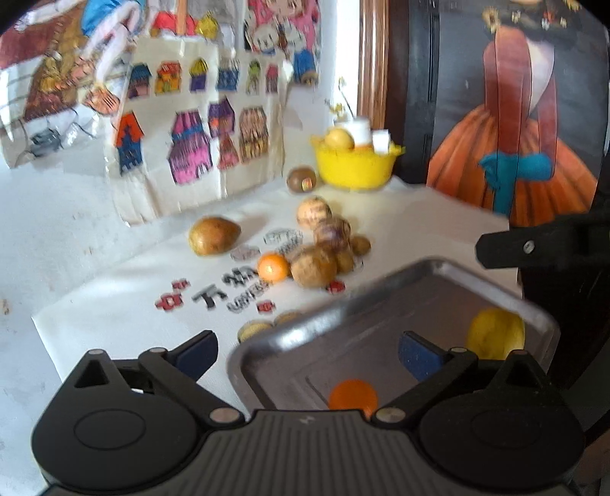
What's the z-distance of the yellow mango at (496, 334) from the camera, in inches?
I'd say 7.0 in.
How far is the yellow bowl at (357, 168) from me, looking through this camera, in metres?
Depth: 0.546 m.
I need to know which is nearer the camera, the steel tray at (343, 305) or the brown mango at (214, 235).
The steel tray, it seems.
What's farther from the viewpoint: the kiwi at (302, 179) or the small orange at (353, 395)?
The kiwi is the farther one.
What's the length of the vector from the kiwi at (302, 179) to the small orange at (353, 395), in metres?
I'd say 0.467 m.
